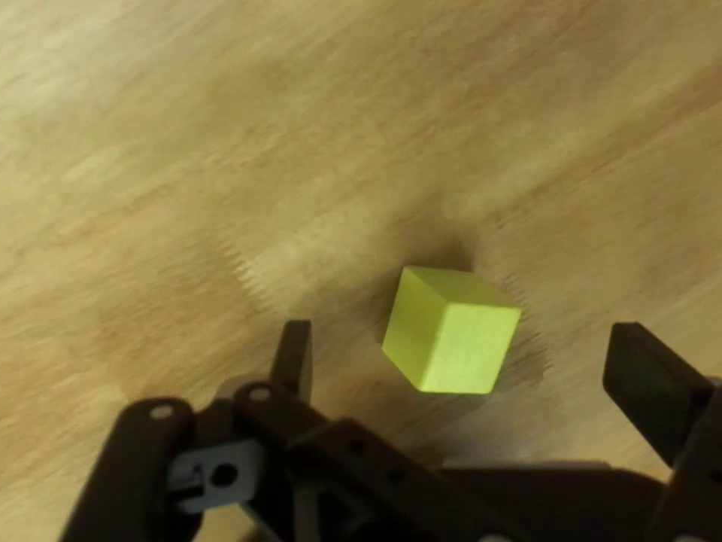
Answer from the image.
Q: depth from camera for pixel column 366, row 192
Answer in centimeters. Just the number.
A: 18.0
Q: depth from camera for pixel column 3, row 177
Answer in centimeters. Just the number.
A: 15.0
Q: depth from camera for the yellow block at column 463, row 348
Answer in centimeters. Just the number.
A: 17.6
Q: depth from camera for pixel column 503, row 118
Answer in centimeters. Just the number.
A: 18.2
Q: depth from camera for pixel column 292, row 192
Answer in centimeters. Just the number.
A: 17.4
